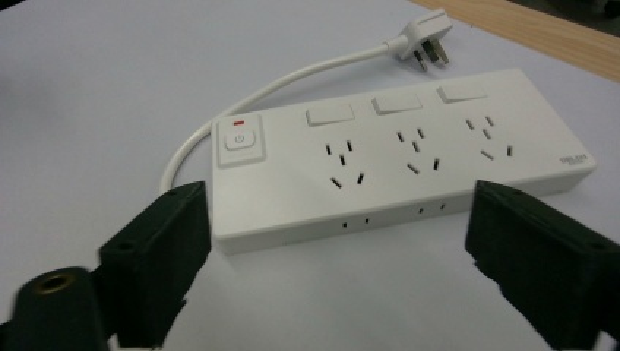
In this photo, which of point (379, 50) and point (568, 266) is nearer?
point (568, 266)

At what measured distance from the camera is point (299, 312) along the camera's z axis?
0.544 feet

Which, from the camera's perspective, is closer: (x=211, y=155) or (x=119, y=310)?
(x=119, y=310)

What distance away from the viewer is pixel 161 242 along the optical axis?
0.230ft

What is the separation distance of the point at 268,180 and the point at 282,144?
0.026 m

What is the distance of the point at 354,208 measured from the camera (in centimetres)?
16.9

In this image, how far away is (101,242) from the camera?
0.634ft

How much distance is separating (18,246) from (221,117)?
0.484 ft

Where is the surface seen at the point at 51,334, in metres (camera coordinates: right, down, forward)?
(-0.041, 0.025, 0.050)

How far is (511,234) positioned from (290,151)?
0.131 meters

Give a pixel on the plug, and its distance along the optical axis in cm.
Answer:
(423, 35), 23.3 cm

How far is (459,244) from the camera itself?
0.180 meters

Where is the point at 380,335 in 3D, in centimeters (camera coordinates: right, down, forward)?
(3.6, 8.0, 15.8)

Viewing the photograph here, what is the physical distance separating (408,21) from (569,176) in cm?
19.6

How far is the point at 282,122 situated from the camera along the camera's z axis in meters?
0.203

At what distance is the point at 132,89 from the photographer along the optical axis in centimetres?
26.7

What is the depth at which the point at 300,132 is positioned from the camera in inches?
7.80

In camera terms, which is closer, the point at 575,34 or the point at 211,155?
the point at 211,155
